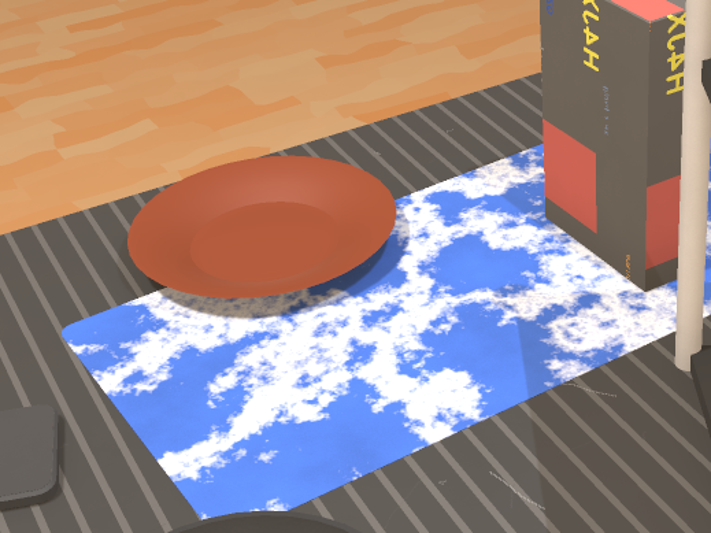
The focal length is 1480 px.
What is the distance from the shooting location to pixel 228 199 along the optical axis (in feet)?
2.984

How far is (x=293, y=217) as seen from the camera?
89.1cm

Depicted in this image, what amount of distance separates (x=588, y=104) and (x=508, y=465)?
0.210 m

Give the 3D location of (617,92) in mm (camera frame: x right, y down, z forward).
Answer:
(134, -89, 756)

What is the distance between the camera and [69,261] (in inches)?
34.73

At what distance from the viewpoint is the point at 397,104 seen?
2353 millimetres

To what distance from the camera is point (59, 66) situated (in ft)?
8.523

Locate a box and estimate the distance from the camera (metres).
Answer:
(613,110), 0.765 metres

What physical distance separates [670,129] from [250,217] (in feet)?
0.889

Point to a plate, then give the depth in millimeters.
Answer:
(262, 226), 886 millimeters

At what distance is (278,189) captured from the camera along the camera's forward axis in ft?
2.996

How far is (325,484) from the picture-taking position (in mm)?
692

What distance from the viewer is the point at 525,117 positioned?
0.981 metres

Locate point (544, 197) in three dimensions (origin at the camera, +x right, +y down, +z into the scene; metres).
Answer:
(0.114, -0.041, 0.890)
